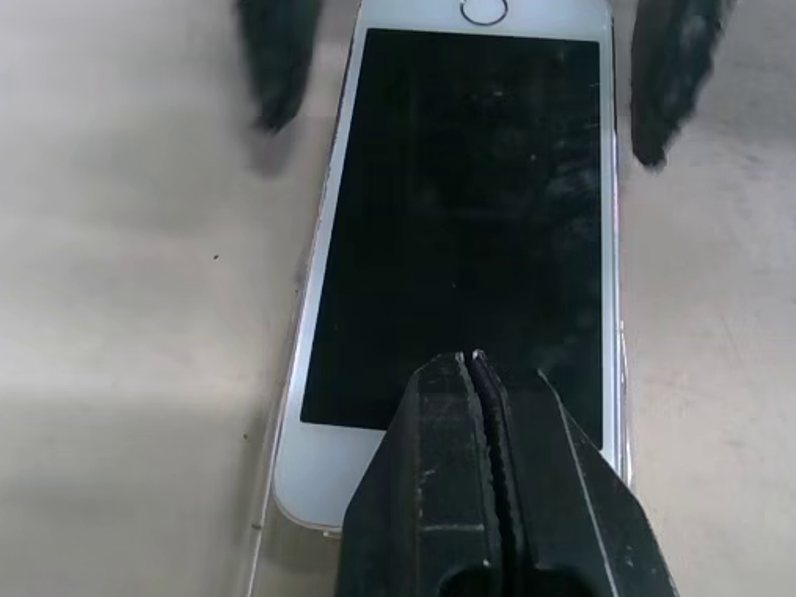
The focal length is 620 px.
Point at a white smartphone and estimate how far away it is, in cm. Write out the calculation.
Location: (467, 236)
Edges: (311, 255), (615, 245)
Span in the image = sqrt((615 - 311)**2 + (255 - 245)**2) = 304 px
Real span ~ 5.5 cm
Depth = focal length * real span / span in the image = 620 * 5.5 / 304 = 11.2 cm
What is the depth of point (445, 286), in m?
0.108
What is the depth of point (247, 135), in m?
0.141
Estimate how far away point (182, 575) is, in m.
0.101
